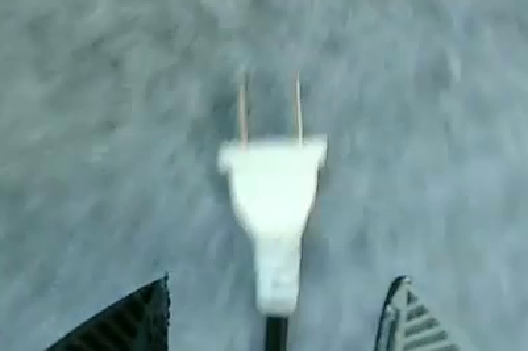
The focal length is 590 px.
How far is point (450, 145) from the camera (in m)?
0.140
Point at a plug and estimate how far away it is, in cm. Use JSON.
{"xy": [271, 171], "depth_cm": 14.4}
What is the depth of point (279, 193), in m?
0.144
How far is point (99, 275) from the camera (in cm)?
16.5
